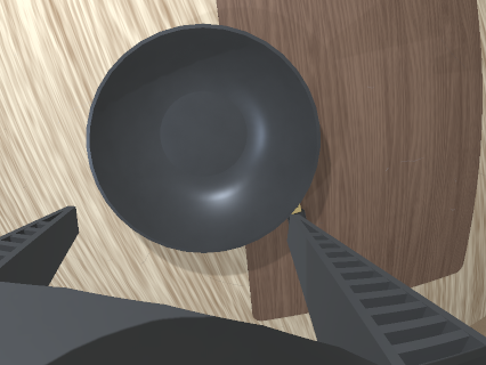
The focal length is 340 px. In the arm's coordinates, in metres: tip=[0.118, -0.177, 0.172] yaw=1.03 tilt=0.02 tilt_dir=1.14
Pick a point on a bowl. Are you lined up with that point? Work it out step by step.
Bowl: pixel (203, 138)
Going straight down, the gripper lands at: (196, 129)
Offset right in the image ≈ 0.007 m
Offset up in the image ≈ -0.008 m
Image right, in the arm's axes = (cos(yaw), sin(yaw)) = (cos(1.03), sin(1.03)) = (0.515, 0.857)
Image up, in the arm's axes = (-sin(yaw), cos(yaw)) = (-0.857, 0.515)
Move = offset right · image right + offset up · image up = 0.007 · (0.515, 0.857) + (-0.008) · (-0.857, 0.515) = (0.010, 0.002) m
New position = tip + move = (0.118, -0.177) + (0.010, 0.002) = (0.128, -0.175) m
Distance to move = √(0.010² + 0.002²) = 0.010 m
Lined up (within 0.02 m)? 0.010 < 0.02, so yes
